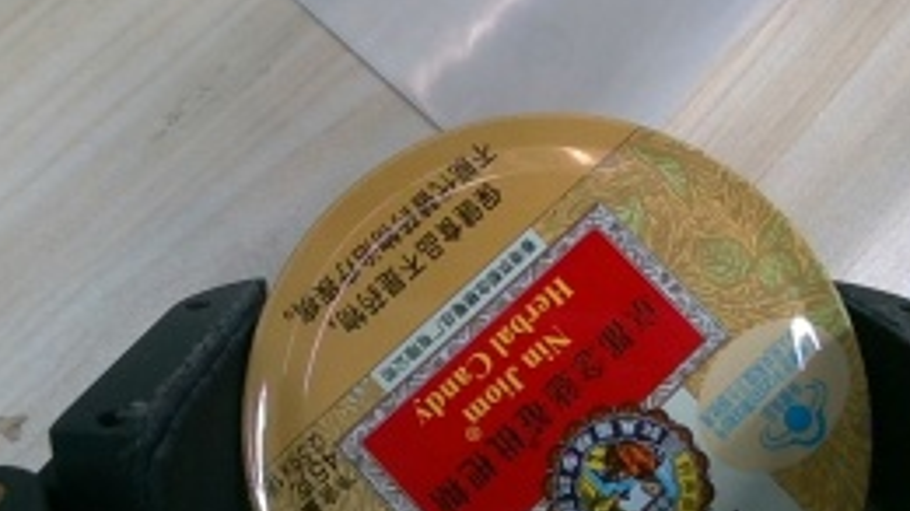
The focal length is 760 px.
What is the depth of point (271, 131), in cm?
15.5
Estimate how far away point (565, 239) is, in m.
0.081
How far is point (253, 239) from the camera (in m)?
0.150
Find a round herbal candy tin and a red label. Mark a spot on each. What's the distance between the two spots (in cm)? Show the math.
Round herbal candy tin: pixel (554, 435), depth ~ 7.7 cm
Red label: pixel (593, 341), depth ~ 7.9 cm
Offset in the image plane ~ 1.0 cm
Depth offset = 7.9 - 7.7 = 0.2 cm
Straight-line distance = sqrt(offset in the image plane**2 + depth offset**2) = sqrt(1.0**2 + 0.2**2) = 1.0 cm
